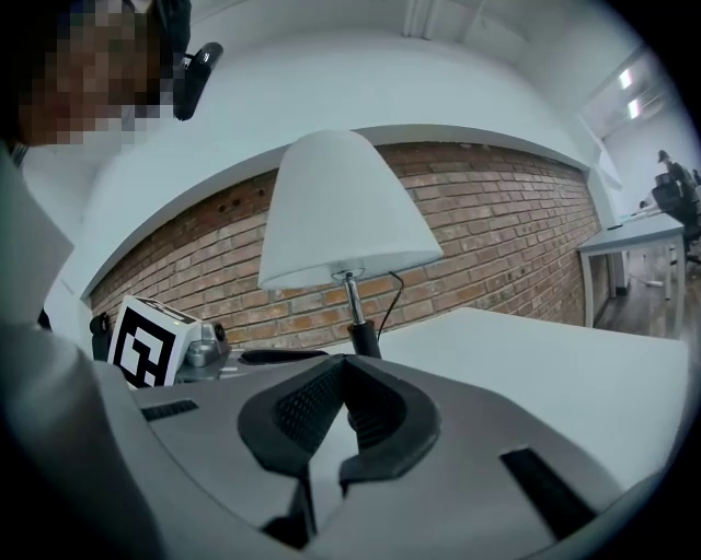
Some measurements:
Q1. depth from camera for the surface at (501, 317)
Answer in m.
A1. 0.337m

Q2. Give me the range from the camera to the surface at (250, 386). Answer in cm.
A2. 6.0cm

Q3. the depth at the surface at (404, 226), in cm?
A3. 12.0cm

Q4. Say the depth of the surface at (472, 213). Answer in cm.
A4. 56.9cm

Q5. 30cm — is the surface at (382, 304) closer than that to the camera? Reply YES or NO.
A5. NO

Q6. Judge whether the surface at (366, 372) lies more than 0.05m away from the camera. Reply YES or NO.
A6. YES

